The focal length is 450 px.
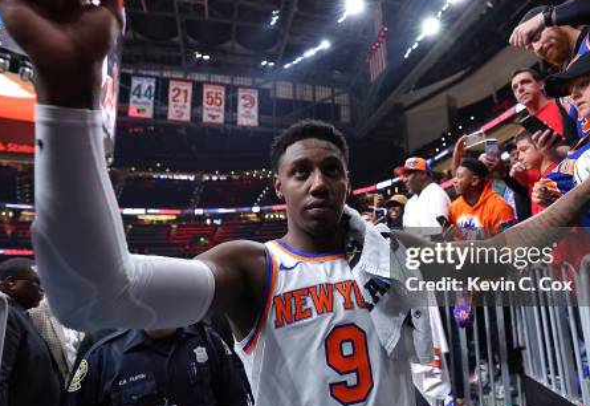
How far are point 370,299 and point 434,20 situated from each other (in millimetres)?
12479

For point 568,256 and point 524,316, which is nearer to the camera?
point 568,256

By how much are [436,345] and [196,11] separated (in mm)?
16084

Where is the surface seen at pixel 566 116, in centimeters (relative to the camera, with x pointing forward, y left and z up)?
(268, -167, 53)

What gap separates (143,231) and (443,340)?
28720mm

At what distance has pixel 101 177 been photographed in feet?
2.99

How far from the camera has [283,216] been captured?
1158 inches

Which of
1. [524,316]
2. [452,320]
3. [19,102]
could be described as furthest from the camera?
[19,102]

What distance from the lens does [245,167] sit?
90.7 feet

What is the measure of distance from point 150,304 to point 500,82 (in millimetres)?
16513

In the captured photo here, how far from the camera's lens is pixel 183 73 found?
2158 centimetres

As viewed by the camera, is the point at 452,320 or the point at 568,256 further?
the point at 452,320

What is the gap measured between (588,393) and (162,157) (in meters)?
26.9

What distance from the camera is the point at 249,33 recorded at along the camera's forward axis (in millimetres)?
18115

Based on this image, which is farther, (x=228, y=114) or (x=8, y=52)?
(x=228, y=114)

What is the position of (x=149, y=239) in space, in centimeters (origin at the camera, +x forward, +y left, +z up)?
(3077, 960, -236)

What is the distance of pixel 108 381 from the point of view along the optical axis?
325 cm

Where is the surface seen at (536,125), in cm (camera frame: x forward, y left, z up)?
(276, -152, 49)

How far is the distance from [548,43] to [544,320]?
1.97 metres

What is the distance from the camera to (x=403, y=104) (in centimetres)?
2093

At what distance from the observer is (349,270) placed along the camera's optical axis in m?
1.76

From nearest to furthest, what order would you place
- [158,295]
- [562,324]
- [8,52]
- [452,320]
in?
[158,295]
[562,324]
[452,320]
[8,52]

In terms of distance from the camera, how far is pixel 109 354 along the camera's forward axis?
3358 mm
